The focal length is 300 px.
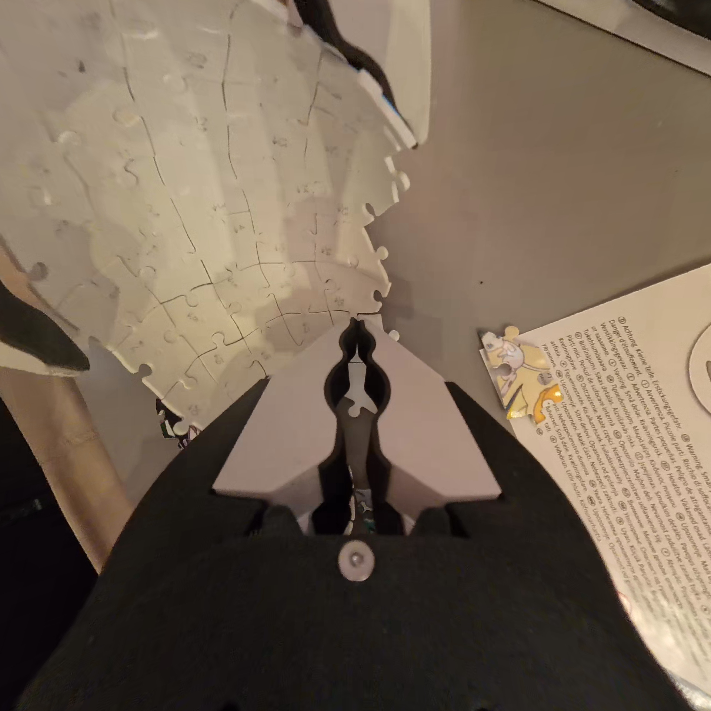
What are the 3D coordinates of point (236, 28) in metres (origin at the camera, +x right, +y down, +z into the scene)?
(-0.026, -0.070, 0.064)

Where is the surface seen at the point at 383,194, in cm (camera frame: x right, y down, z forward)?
(0.9, -5.3, 9.9)

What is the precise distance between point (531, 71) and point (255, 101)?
13.3 centimetres

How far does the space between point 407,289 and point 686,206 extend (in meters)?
0.110

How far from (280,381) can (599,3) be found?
0.194 metres

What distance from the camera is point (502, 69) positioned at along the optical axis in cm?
13.9

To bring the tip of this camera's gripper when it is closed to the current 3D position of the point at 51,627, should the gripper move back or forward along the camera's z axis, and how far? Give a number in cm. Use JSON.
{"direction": "forward", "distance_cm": 4.0}

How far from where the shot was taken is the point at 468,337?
5.50 inches

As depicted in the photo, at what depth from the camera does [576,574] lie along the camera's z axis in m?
0.052

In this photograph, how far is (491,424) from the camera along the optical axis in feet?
0.264

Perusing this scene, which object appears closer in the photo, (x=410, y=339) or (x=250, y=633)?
(x=250, y=633)

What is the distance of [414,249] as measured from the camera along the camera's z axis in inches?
5.85

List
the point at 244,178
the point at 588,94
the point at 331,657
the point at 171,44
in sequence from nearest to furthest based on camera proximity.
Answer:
the point at 331,657 → the point at 171,44 → the point at 244,178 → the point at 588,94

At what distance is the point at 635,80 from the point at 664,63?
10 mm

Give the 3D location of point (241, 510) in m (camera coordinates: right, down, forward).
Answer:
(-0.023, 0.031, 0.061)

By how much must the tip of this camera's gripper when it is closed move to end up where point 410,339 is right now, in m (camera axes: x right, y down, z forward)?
(0.027, 0.007, -0.005)

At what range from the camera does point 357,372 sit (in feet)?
0.507

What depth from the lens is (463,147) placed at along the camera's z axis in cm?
14.3

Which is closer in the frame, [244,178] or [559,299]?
[244,178]

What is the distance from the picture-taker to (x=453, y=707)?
0.036 m

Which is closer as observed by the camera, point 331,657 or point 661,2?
point 331,657

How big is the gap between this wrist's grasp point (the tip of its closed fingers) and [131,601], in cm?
12.4

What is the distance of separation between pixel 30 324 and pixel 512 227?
174 mm

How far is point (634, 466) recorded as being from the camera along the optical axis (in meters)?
0.117

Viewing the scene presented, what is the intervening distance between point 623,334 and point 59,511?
1.174 ft

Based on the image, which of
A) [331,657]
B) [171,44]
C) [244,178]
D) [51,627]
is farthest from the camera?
[51,627]

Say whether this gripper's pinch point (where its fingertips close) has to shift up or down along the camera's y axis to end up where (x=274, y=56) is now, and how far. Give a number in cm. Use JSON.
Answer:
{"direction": "up", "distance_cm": 5.5}
